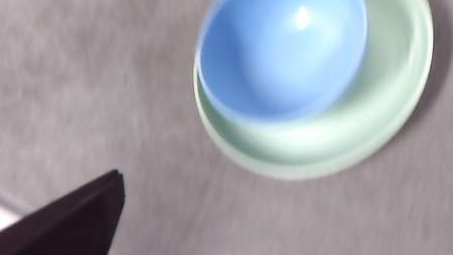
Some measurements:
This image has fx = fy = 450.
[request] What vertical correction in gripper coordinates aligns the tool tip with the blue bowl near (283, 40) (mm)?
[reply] down: 44 mm
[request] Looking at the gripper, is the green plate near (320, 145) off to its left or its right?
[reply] right
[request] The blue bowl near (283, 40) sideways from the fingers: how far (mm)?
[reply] left: 6 mm
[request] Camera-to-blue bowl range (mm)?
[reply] 396 mm
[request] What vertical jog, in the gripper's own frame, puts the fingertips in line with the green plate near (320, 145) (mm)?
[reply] down: 105 mm
